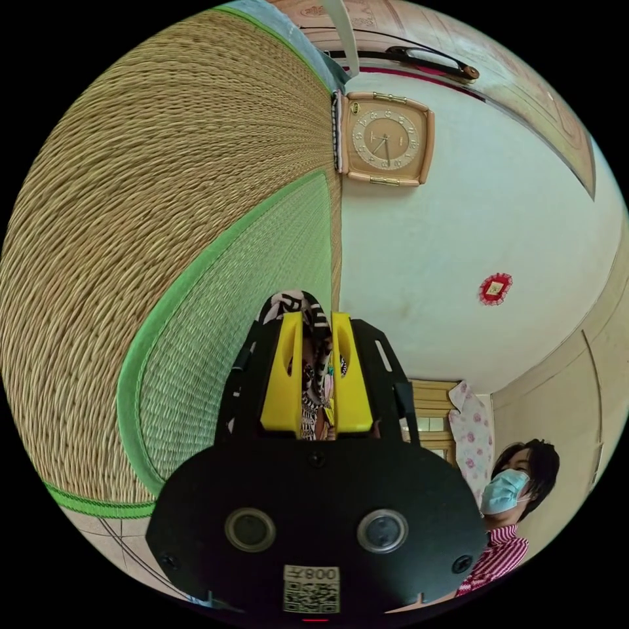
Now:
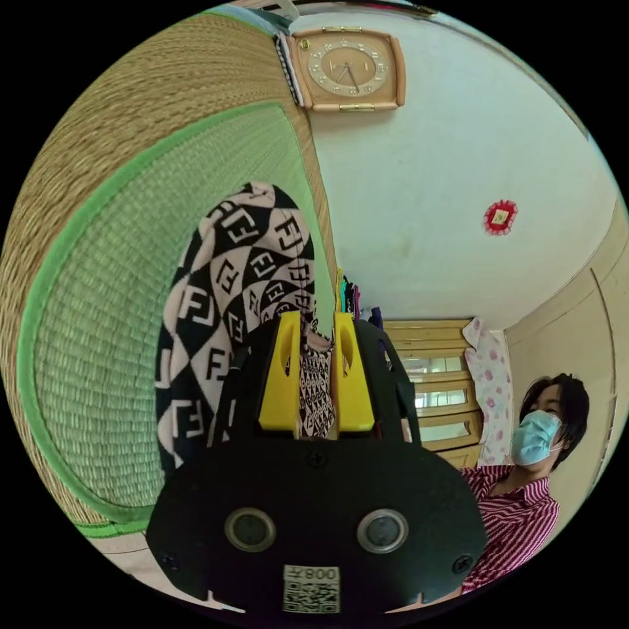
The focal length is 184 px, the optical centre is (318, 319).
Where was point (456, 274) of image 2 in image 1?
[448, 338]
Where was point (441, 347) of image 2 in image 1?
[426, 407]
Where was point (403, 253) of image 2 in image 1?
[401, 315]
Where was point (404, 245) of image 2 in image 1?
[403, 308]
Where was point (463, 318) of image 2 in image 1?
[451, 380]
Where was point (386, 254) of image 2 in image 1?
[385, 314]
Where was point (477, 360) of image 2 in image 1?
[460, 422]
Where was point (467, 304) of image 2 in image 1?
[456, 368]
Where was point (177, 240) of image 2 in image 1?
[250, 294]
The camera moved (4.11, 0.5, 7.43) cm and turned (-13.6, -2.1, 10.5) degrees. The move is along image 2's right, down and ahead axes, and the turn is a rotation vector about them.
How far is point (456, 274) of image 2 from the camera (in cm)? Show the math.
Same point in image 1: (448, 338)
Lens distortion: too large to triangulate
Depth by eye ≈ 123.5 cm
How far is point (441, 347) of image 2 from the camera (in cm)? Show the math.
Same point in image 1: (426, 407)
Lens distortion: too large to triangulate
Depth by eye ≈ 175.5 cm
